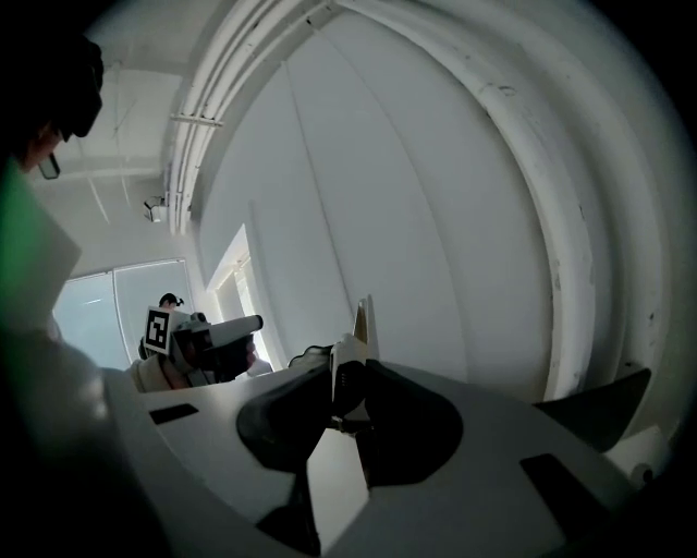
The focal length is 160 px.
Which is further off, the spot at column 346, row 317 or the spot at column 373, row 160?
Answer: the spot at column 346, row 317
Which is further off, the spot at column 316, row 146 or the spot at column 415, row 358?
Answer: the spot at column 316, row 146
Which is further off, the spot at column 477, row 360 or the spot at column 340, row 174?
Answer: the spot at column 340, row 174
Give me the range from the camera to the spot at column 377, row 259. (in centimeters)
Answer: 42.9 centimeters
